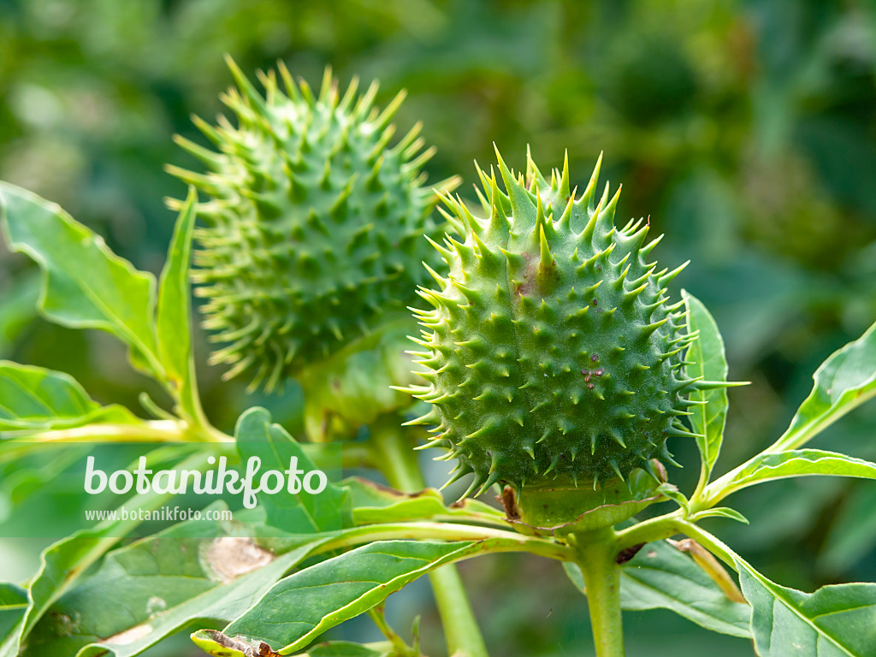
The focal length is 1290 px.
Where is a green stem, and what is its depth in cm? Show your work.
Pixel: (450, 533)
Edges: (322, 543), (571, 548)
Size in pixels = sqrt((571 - 322)**2 + (548 - 543)**2) = 249 px
Actual size ~ 3.6 cm
Distance from the camera = focal length * actual size / size in pixels = 1290 * 3.6 / 249 = 18.7 cm
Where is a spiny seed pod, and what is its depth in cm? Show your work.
Pixel: (551, 339)
Edges: (530, 160), (570, 483)
Size in pixels = sqrt((570 - 530)**2 + (483 - 160)**2) = 325 px
Actual size ~ 4.3 cm
Distance from the camera = focal length * actual size / size in pixels = 1290 * 4.3 / 325 = 17.1 cm
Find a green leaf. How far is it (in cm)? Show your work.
Pixel: (179, 312)
Edges: (182, 408), (191, 187)
Size in pixels = sqrt((191 - 182)**2 + (408 - 187)**2) = 221 px
Actual size ~ 3.8 cm
Distance from the camera = focal length * actual size / size in pixels = 1290 * 3.8 / 221 = 22.2 cm
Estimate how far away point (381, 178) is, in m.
0.219
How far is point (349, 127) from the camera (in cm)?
22.1
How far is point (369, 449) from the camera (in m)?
0.225
